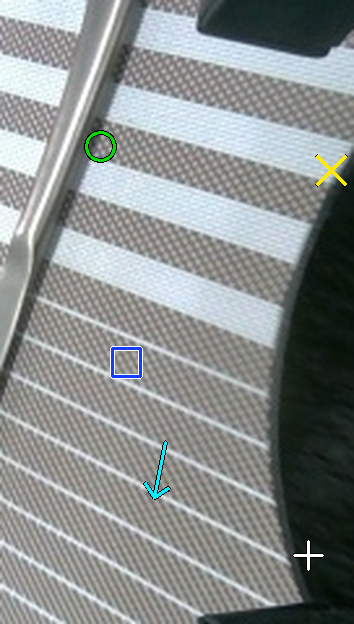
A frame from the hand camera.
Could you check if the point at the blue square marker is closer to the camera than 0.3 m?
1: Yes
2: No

1

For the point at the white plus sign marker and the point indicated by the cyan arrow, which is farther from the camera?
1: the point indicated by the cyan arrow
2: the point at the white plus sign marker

1

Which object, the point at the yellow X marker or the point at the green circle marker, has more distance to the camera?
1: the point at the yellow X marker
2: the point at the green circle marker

2

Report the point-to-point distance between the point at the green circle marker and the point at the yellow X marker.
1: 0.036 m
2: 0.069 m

2

